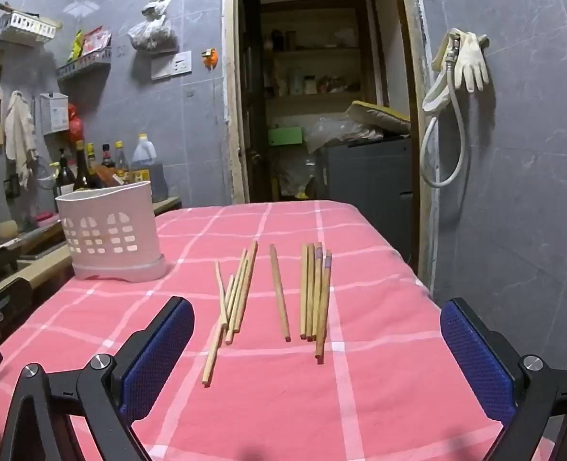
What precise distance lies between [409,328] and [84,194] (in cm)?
50.0

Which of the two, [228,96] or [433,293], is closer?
[228,96]

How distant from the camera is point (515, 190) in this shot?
0.624m

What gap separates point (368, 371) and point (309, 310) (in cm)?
9.1

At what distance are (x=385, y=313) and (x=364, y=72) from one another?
7.310ft

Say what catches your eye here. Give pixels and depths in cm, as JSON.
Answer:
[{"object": "utensil holder", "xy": [111, 234], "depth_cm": 36.0}, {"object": "pink checked tablecloth", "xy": [365, 397], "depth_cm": 16.2}]

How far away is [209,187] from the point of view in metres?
1.070

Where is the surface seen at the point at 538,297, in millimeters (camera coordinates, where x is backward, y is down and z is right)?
(-540, 190, 653)

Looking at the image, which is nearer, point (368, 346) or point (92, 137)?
point (368, 346)

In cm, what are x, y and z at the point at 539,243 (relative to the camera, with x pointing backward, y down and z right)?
(-53.8, 4.5, 64.2)

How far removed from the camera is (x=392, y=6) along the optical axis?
136.8cm

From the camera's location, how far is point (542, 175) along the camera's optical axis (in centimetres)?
50.3

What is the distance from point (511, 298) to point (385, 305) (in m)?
0.714

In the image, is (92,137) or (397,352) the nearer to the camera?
(397,352)

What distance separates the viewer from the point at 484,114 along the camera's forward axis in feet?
2.377

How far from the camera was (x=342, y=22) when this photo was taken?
1.925m

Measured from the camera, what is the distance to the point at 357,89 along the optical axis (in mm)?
2099

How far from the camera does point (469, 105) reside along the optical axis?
2.631ft
